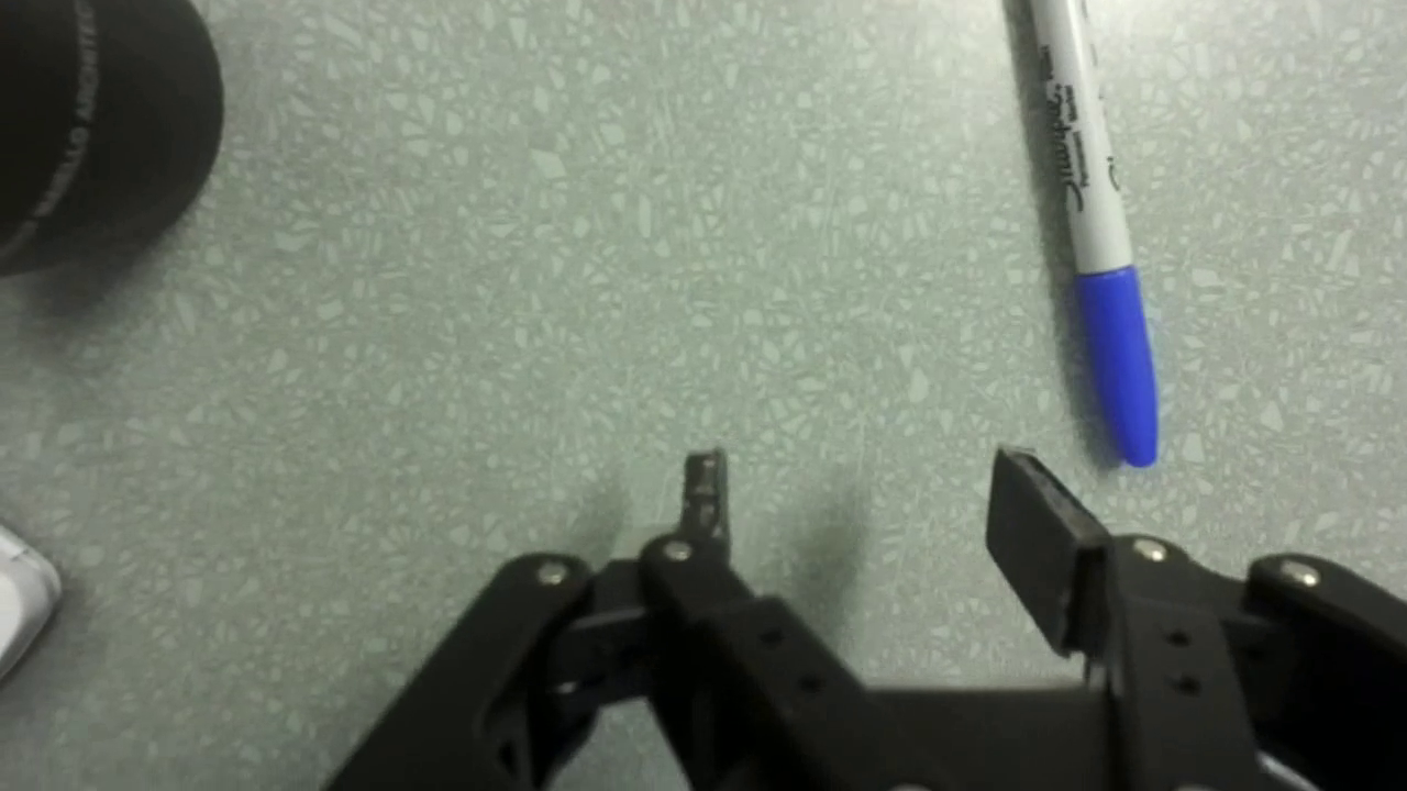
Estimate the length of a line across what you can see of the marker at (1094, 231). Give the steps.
Actual span ~ 1.3 cm
Endpoints: (1072, 236), (1127, 226)
Span in the image = sqrt((1127 - 1072)**2 + (236 - 226)**2) = 56 px
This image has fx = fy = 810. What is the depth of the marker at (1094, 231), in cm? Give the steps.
Distance from the camera = focal length * actual span / span in the image = 810 * 1.3 / 56 = 18.8 cm
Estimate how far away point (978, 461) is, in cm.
20.7
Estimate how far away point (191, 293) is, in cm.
19.2
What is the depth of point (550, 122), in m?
0.188
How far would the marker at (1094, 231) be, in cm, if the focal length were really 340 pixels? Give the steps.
Distance from the camera = focal length * actual span / span in the image = 340 * 1.3 / 56 = 7.9 cm
